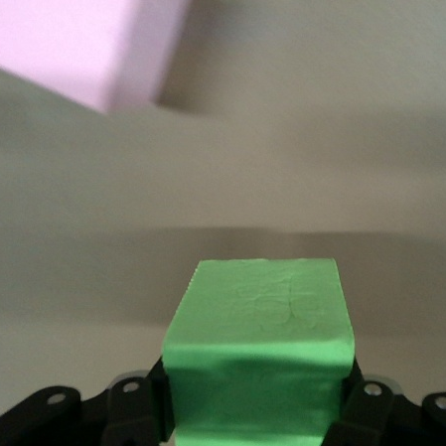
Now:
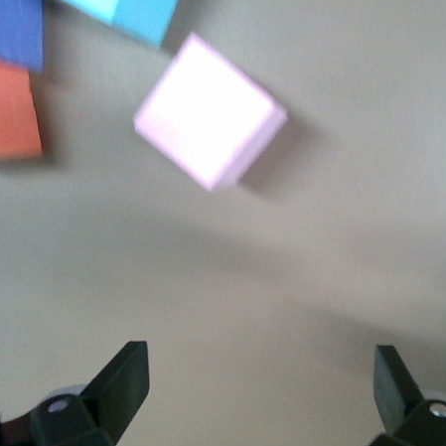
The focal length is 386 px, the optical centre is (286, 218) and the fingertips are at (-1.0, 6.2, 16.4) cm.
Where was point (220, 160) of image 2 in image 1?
[100, 54]
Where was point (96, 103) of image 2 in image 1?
out of view
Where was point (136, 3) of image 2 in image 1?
out of view
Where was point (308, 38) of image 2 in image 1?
out of view
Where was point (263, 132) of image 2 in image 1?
[158, 8]
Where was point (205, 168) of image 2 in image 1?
[81, 75]
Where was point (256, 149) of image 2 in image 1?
[164, 42]
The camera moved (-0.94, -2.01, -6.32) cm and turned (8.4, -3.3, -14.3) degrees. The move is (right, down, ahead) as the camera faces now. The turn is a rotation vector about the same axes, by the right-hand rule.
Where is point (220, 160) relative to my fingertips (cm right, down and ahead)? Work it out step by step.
Same point in image 1: (100, 54)
Lens distortion: small
With the camera's turn undone = (100, 54) rotated by (-8.4, 3.3, 14.3) degrees = (171, 85)
Parallax in y = 85 - 160 = -75 px
Pixels from centre = 85 - 218 = -133 px
Depth = (focal length * move down - pixels from centre * move ahead) / parallax = (386 * (-2.01) - (-133) * (-6.32)) / (-75) = (-775.86 - 840.56) / (-75) = -1616.42 / (-75) = 21.6 cm
Right of the camera = (x - centre x) * depth / focal length = (220 - 286) * 21.6 / 386 = -3.7 cm
Down from the camera = (y - centre y) * depth / focal length = (160 - 218) * 21.6 / 386 = -3.2 cm
Offset = (right, down, depth) - fingertips = (-3.7, -3.2, 21.6) - (-1.0, 6.2, 16.4) = (-2.7, -9.4, 5.2) cm
Would the fingertips close on that exact spot? no
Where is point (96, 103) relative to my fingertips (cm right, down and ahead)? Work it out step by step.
Same point in image 1: out of view, so can't triangulate
Depth by eye ~ 28.9 cm
Right of the camera = (x - centre x) * depth / focal length = (96 - 286) * 28.9 / 386 = -14.2 cm
Down from the camera = (y - centre y) * depth / focal length = (103 - 218) * 28.9 / 386 = -8.6 cm
Offset = (right, down, depth) - fingertips = (-14.2, -8.6, 28.9) - (-1.0, 6.2, 16.4) = (-13.2, -14.8, 12.5) cm
Would the fingertips close on that exact spot? no
